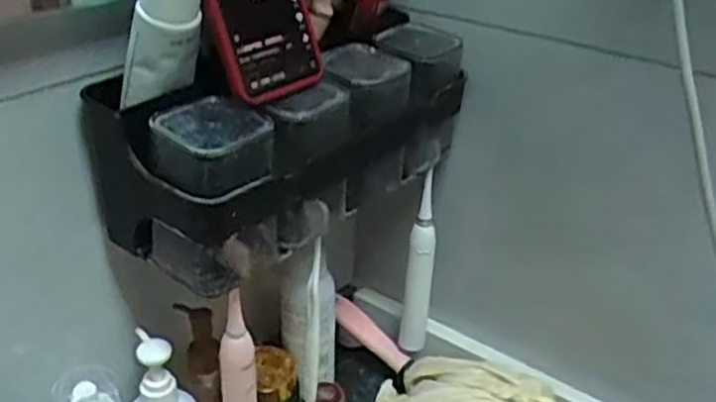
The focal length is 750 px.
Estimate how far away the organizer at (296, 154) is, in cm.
52.7
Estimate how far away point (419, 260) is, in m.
0.659
